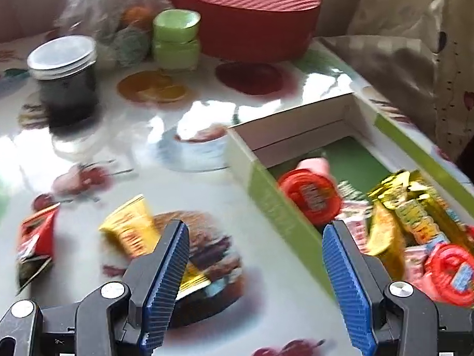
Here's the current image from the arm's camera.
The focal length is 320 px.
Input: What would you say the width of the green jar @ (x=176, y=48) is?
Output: 0.050 m.
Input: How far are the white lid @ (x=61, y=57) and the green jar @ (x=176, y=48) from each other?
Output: 0.128 m.
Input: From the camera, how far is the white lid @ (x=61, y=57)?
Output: 0.251 m.
